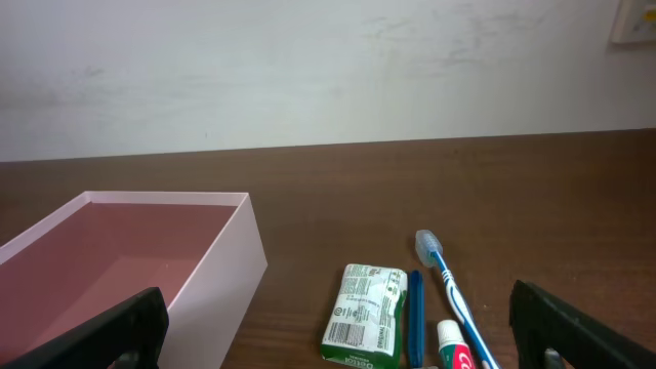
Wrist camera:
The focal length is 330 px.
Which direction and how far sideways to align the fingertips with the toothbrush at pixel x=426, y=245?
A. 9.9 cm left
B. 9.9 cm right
B

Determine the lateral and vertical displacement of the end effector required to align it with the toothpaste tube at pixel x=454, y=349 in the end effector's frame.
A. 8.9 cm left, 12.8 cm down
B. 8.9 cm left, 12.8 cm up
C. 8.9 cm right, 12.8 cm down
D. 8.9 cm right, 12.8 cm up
C

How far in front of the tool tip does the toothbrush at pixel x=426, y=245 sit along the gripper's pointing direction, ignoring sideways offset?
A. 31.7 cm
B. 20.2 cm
B

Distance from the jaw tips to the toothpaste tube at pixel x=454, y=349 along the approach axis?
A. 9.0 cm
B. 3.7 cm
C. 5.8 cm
A

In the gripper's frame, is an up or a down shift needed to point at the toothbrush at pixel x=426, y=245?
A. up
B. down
B

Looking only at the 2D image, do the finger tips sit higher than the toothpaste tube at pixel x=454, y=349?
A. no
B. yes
B

